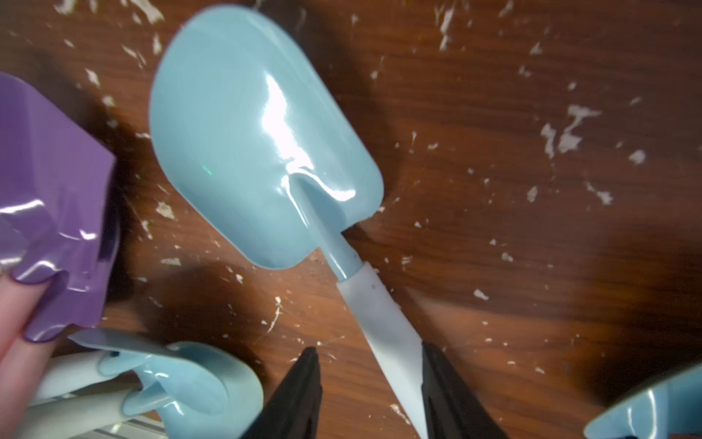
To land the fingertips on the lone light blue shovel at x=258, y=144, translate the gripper 46 millimetres to the left, 68 millimetres up and 45 millimetres forward.
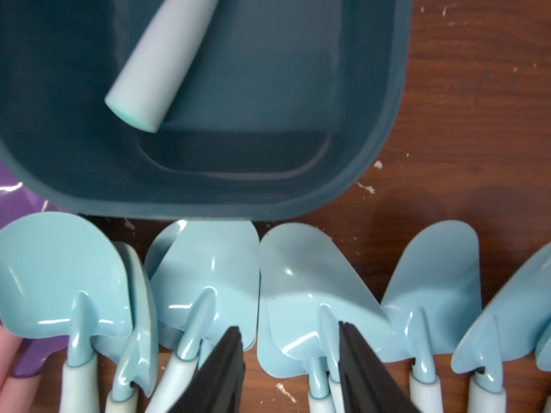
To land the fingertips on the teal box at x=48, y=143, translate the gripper 121 millimetres to the left, 62 millimetres up and 56 millimetres forward.
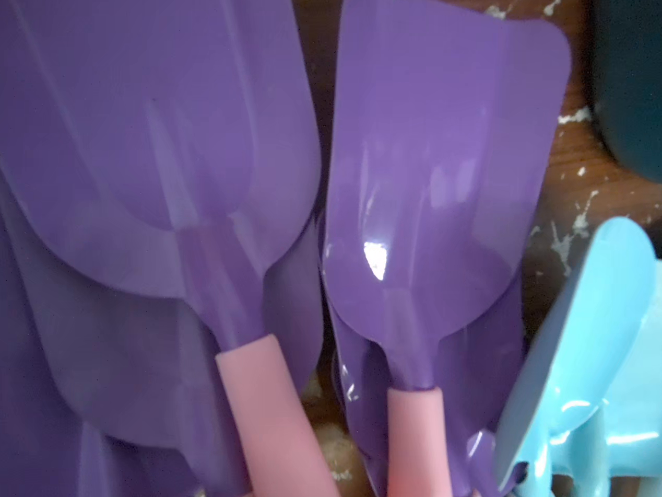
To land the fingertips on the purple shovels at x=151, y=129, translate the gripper 45 millimetres to the left, 82 millimetres up and 35 millimetres forward.
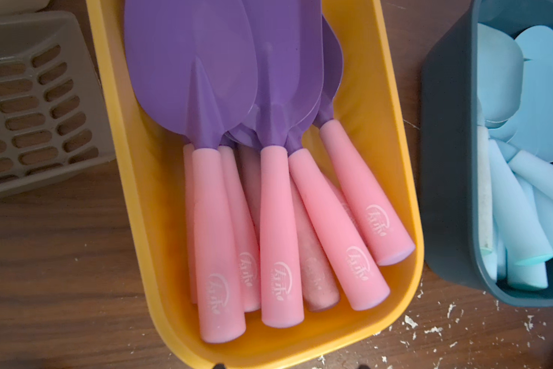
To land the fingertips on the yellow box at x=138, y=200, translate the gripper 72 millimetres to the left, 39 millimetres up and 49 millimetres forward.
